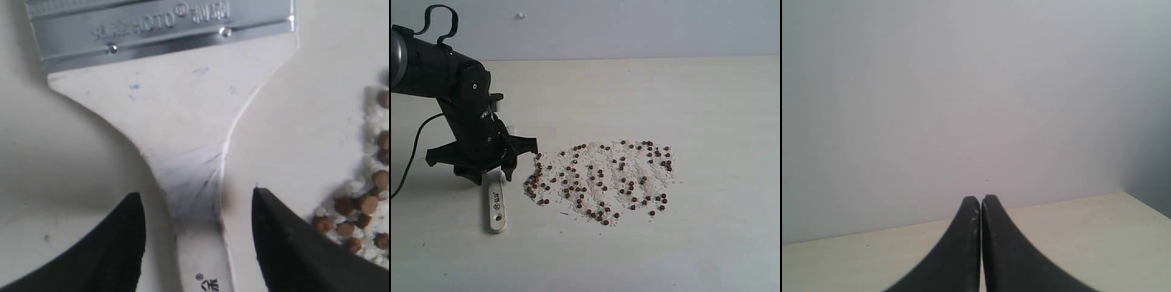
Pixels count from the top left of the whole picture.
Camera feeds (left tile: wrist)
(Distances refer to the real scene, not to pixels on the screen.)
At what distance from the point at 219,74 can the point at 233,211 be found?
0.062 m

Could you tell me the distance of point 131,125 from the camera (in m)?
0.114

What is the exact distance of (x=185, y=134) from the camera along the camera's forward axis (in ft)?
0.375

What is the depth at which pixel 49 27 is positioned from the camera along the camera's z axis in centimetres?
10.6

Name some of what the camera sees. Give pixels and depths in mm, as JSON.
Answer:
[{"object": "handle", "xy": [195, 243], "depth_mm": 126}, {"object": "silver ferrule", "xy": [164, 27], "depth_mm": 105}]

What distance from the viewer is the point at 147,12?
0.104 metres

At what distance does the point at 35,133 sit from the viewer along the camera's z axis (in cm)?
12.6

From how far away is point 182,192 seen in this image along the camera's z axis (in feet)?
0.394

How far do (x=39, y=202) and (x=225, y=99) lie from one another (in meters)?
0.095

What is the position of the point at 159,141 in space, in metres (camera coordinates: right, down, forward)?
(-0.013, 0.004, 0.115)

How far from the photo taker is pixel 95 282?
66 millimetres

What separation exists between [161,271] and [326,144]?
0.095 m

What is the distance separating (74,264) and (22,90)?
81 mm

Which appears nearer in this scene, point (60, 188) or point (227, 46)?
point (227, 46)

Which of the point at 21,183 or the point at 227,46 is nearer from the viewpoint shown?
the point at 227,46

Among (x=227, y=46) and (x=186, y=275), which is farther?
(x=186, y=275)

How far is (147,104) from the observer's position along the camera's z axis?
4.40 inches

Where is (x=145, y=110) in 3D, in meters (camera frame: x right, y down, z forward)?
(-0.018, -0.008, 0.112)
